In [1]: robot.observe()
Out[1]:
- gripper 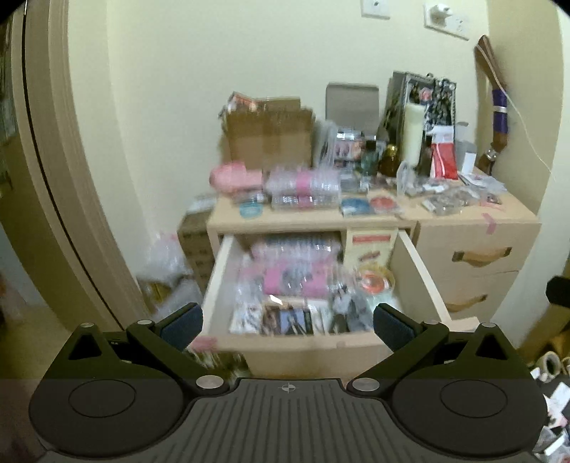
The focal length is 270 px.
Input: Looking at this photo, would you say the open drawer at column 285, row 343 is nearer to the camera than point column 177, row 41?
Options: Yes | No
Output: Yes
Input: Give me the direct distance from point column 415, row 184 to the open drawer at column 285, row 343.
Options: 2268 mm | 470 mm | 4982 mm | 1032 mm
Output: 470 mm
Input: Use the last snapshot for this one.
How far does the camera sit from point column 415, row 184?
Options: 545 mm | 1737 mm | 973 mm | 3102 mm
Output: 545 mm
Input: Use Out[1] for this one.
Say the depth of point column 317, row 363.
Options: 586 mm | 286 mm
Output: 286 mm
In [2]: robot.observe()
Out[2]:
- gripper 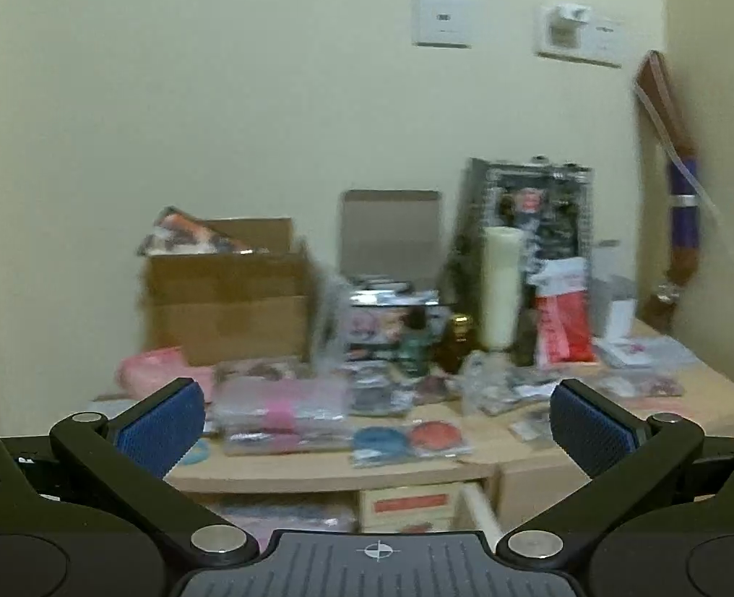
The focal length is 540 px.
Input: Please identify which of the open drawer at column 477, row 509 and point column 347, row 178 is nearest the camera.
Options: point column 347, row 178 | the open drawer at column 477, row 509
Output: the open drawer at column 477, row 509
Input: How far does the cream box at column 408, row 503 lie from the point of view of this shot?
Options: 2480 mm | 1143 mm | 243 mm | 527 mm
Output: 527 mm
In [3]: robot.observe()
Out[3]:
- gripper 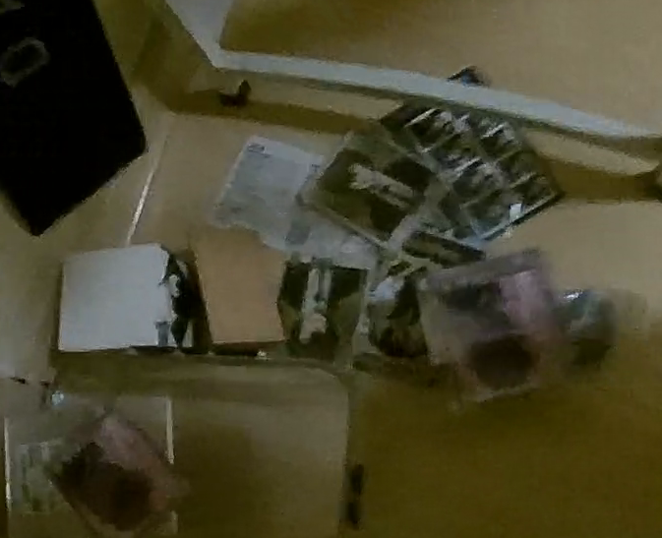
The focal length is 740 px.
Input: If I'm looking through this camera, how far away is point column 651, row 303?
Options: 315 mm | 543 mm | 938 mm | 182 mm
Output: 543 mm
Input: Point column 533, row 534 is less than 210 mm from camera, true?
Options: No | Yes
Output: No
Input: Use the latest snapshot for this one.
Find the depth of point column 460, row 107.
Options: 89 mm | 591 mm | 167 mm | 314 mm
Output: 591 mm
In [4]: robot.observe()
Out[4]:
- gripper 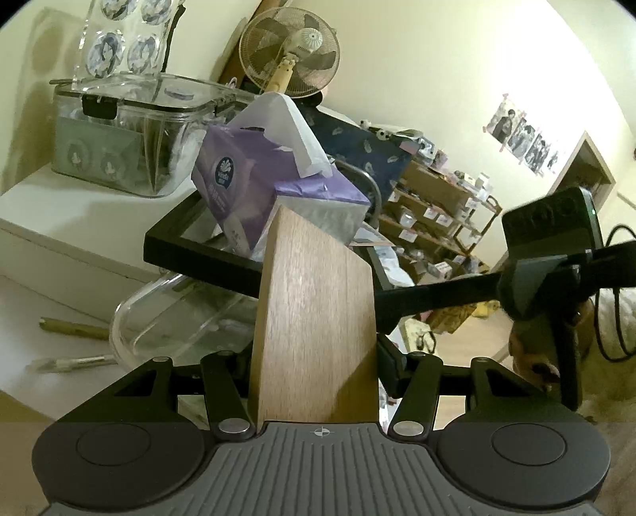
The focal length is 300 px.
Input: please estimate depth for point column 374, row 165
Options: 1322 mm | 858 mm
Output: 1322 mm
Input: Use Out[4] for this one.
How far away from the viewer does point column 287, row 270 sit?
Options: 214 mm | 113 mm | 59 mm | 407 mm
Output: 113 mm
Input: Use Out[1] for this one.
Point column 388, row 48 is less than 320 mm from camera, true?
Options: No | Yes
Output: No
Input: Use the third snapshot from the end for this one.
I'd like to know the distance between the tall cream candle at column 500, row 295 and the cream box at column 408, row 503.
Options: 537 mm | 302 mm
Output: 302 mm
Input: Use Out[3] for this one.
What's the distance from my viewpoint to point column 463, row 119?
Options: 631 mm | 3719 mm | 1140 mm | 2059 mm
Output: 631 mm
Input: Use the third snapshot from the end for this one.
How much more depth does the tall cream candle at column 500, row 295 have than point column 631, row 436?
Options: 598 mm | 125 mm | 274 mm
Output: 598 mm
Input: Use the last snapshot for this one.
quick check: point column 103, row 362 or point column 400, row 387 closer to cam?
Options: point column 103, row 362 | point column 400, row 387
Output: point column 400, row 387
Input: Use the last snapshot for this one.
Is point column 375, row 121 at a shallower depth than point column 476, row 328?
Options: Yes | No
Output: Yes
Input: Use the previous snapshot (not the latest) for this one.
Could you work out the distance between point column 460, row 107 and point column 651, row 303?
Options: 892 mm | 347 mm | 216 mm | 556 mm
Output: 216 mm
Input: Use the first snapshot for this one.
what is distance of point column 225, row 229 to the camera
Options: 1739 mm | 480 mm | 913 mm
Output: 480 mm
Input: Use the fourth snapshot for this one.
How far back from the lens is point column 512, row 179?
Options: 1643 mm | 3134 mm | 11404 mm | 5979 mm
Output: 1643 mm
